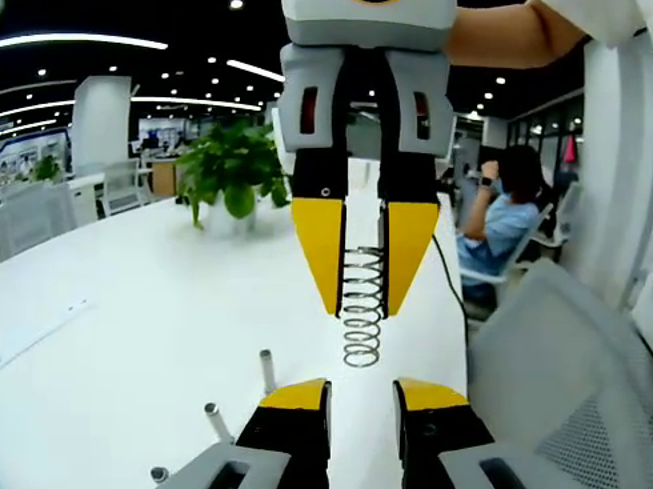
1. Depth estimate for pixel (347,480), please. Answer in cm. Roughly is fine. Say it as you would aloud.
eighteen centimetres
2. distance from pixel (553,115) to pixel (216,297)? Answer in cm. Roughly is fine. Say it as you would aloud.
five hundred thirteen centimetres
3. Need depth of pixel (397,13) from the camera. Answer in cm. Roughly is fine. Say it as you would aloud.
nine centimetres
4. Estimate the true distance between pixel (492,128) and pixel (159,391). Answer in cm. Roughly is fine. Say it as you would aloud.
six hundred seventy centimetres
